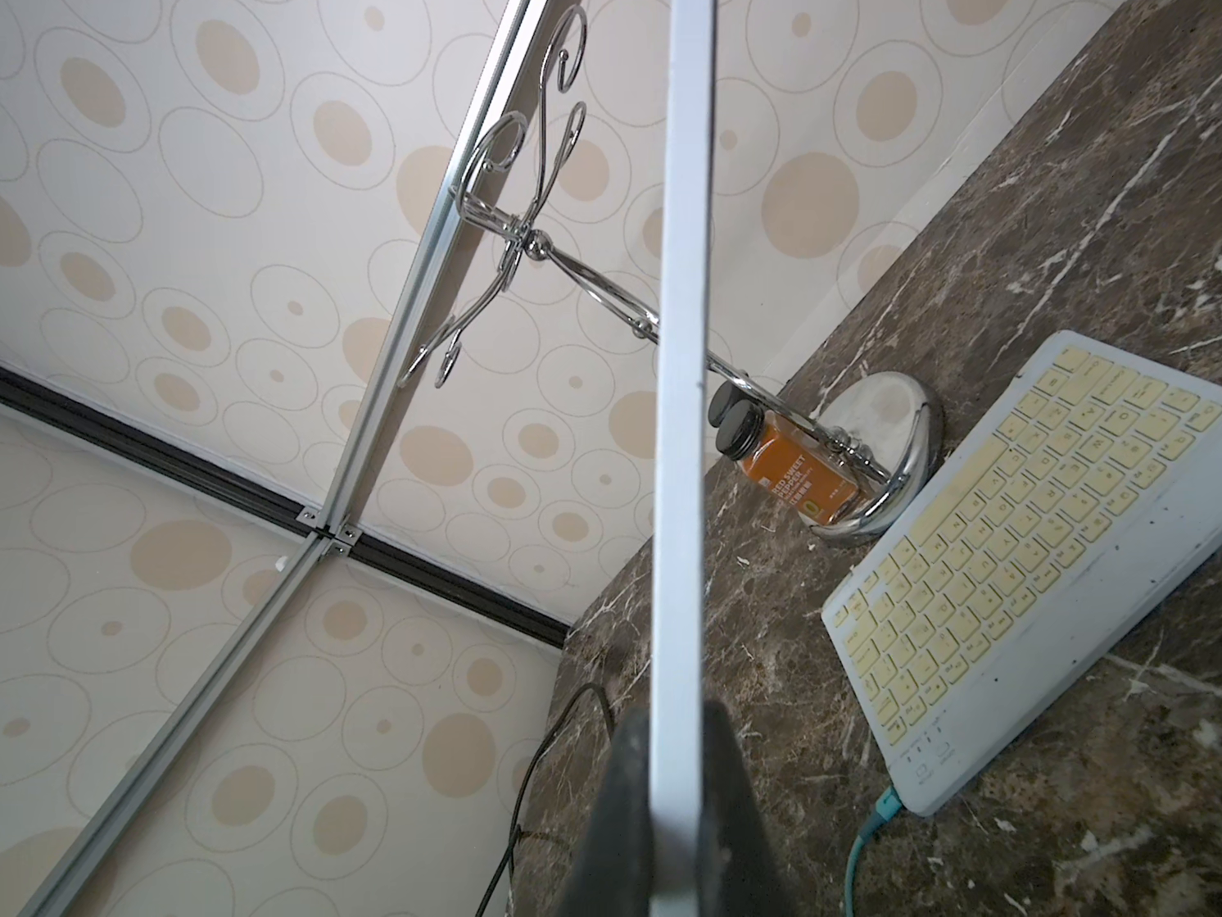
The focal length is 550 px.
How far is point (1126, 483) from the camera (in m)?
0.273
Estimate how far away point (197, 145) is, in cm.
58.4
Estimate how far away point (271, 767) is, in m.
0.662
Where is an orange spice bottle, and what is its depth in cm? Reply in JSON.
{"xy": [777, 454], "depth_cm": 39.7}
